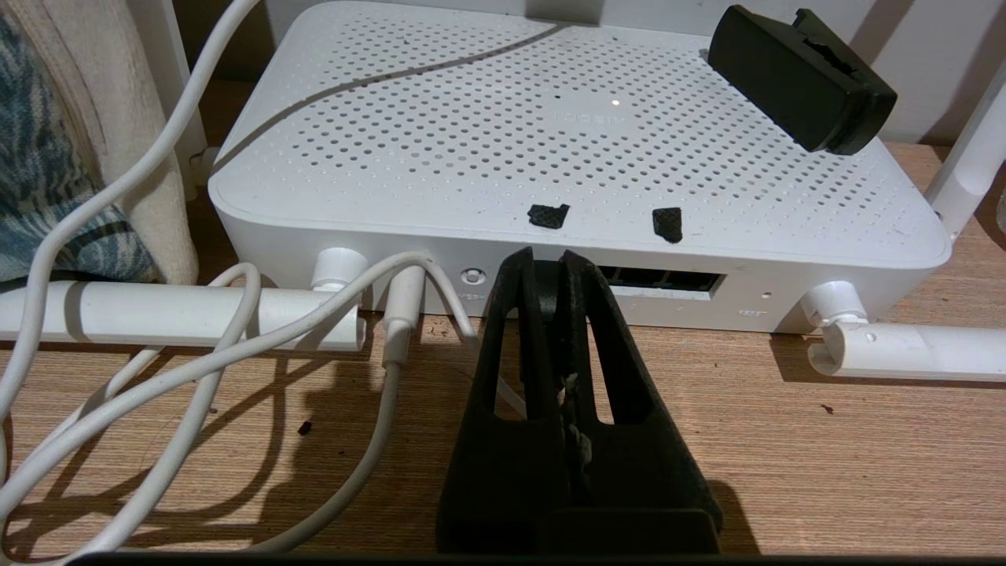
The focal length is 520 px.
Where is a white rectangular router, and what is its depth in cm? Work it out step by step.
Location: (435, 119)
Edges: (228, 137), (933, 212)
Apparent span = √((933 − 228)² + (212 − 137)²) = 709 px
Physical span ≈ 19.7 cm
Distance = focal length × physical span / apparent span = 520 × 19.7 / 709 = 14.4 cm
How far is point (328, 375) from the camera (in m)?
0.137
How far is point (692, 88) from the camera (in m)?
0.169
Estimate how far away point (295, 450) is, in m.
0.124
